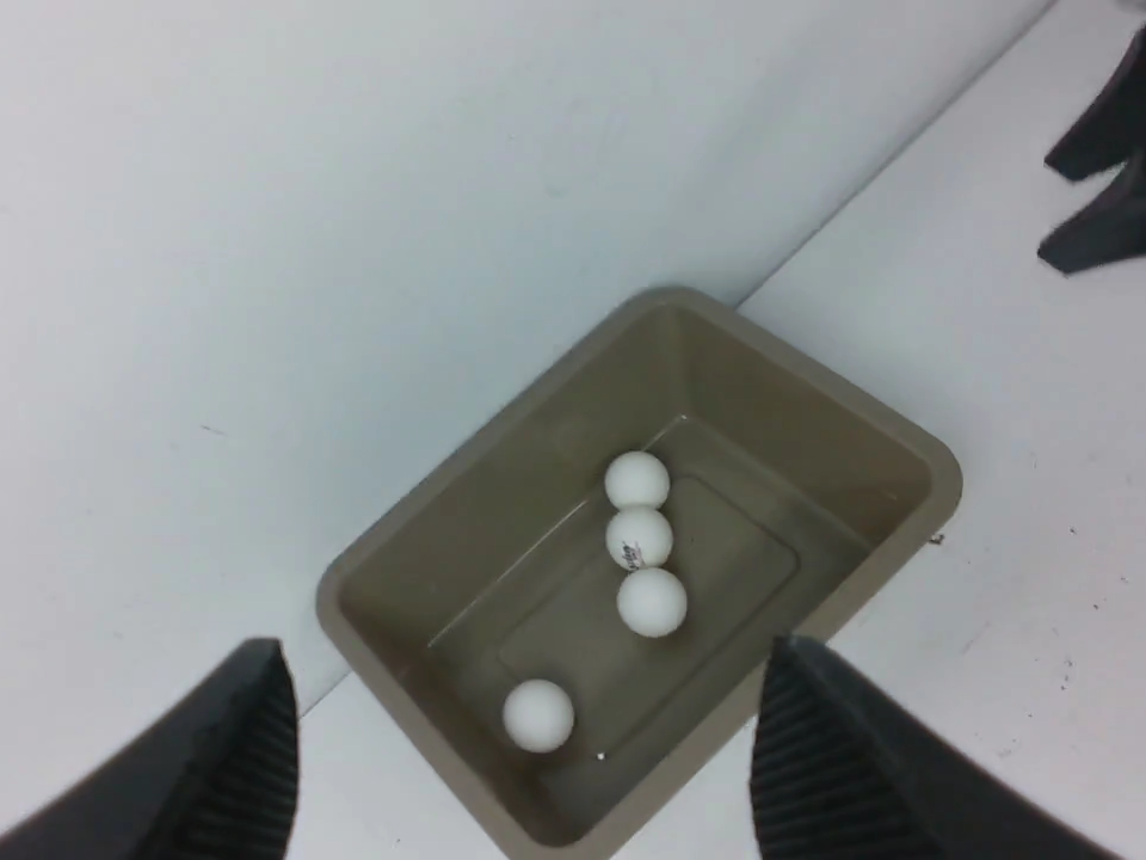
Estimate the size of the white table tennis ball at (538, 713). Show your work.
Physical span ≈ 3.9 cm
Edges: (538, 680), (538, 753)
Apparent span = 753 - 680 = 73 px
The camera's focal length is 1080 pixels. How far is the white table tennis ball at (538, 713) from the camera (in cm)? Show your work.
Distance = focal length × physical span / apparent span = 1080 × 3.9 / 73 = 57.7 cm
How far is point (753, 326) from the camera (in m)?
0.631
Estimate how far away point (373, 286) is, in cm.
51.7
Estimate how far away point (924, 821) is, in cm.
8.0
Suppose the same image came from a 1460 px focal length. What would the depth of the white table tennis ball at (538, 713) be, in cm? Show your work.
Distance = focal length × physical span / apparent span = 1460 × 3.9 / 73 = 78.0 cm
